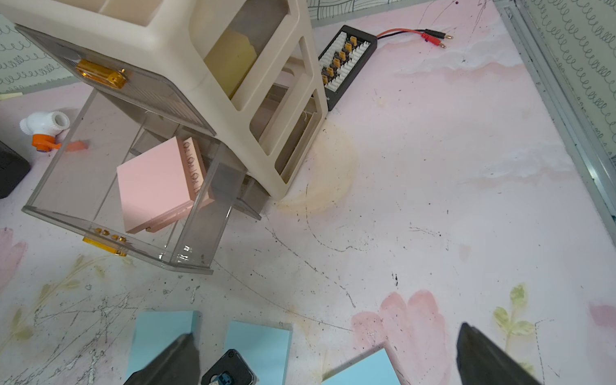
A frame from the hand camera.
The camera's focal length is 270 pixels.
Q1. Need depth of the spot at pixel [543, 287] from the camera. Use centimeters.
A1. 28.5 cm

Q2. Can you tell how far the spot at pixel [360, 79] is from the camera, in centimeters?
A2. 43.9 cm

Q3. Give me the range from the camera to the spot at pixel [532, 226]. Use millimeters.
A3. 309 mm

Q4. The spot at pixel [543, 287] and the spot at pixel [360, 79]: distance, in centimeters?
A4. 35.6 cm

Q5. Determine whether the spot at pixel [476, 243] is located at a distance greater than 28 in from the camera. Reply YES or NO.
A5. NO

